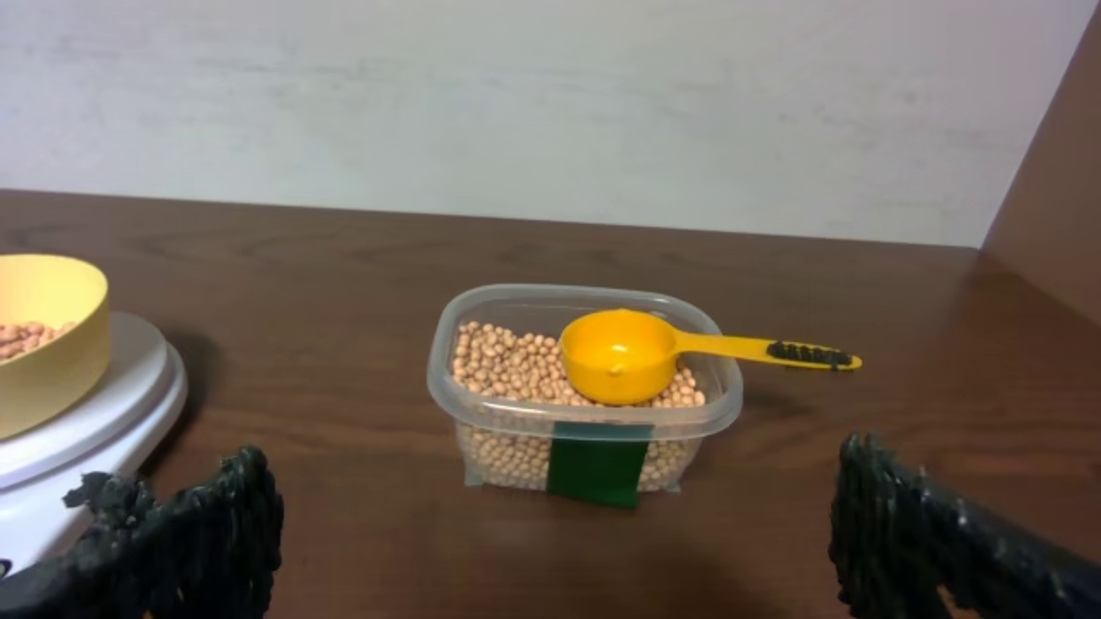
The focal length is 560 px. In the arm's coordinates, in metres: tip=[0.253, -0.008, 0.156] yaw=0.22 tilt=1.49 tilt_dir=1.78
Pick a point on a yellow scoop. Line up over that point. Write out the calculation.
Yellow scoop: pixel (621, 355)
Where the gripper would land: below the picture
Offset right in the picture ≈ 0.044 m
Offset up in the picture ≈ 0.181 m
Picture right, in the arm's axes = (cos(yaw), sin(yaw)) = (cos(0.22), sin(0.22)) = (0.976, 0.218)
Picture up, in the arm's axes = (-sin(yaw), cos(yaw)) = (-0.218, 0.976)
Move = offset right · picture right + offset up · picture up = 0.044 · (0.976, 0.218) + 0.181 · (-0.218, 0.976) = (0.003, 0.186) m
New position = tip + move = (0.253, -0.008) + (0.003, 0.186) = (0.256, 0.178) m
Distance to move = √(0.003² + 0.186²) = 0.186 m
Already lined up (within 0.02 m)? 0.186 ≥ 0.02, so no
